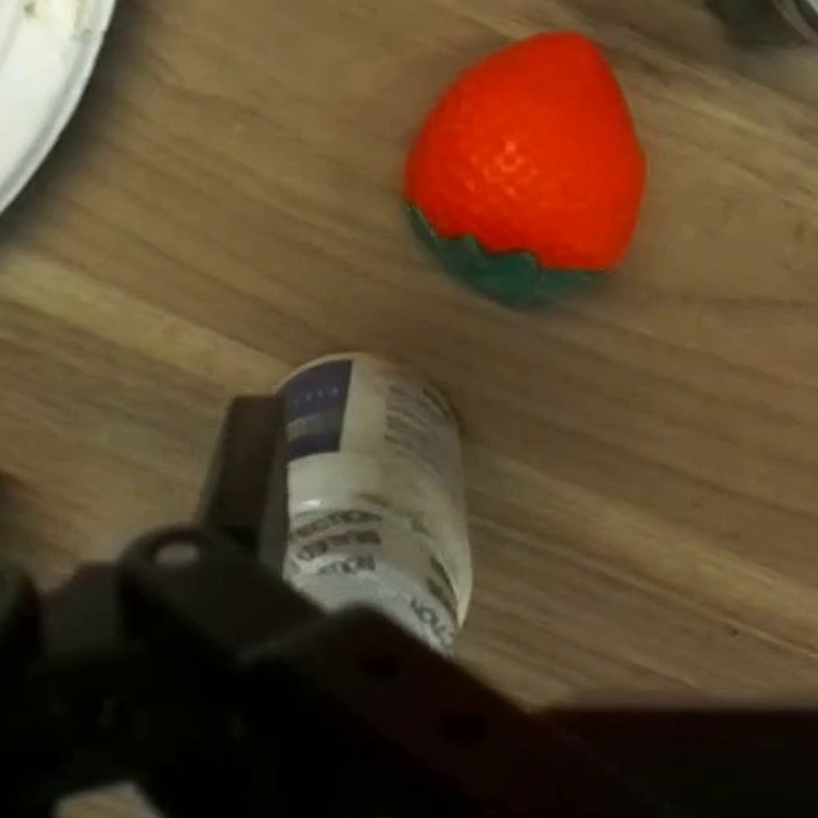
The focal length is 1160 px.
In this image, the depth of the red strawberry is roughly 0.207 m.
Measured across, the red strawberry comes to 0.045 m.
